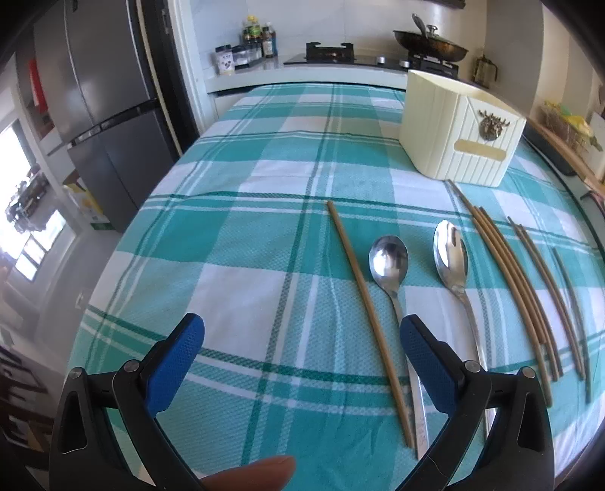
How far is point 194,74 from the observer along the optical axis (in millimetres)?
517

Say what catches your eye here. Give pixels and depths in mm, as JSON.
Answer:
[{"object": "round spoon", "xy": [390, 264], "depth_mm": 177}, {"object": "single chopstick", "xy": [372, 313], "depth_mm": 167}, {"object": "cream utensil holder", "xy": [461, 136], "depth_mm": 206}, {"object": "oval spoon", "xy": [450, 257], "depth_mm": 175}]

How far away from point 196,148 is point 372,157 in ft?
0.96

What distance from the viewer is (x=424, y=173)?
0.27 m

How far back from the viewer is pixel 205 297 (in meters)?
0.18

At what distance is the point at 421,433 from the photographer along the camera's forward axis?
10.7 centimetres

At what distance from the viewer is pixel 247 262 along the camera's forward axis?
20.5cm

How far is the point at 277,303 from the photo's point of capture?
7.06 inches

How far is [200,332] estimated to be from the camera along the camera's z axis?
106mm

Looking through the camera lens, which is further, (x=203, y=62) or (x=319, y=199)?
(x=203, y=62)

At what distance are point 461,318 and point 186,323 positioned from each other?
19.8 centimetres

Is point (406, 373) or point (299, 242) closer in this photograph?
point (406, 373)

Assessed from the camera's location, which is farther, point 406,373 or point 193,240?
point 193,240

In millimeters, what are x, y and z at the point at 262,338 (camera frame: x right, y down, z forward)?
(-28, 65, 162)

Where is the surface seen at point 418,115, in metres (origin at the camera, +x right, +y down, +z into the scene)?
(0.157, -0.180, 0.246)

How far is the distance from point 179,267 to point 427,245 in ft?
0.79

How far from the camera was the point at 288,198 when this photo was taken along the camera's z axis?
254 millimetres

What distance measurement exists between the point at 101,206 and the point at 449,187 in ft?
5.55
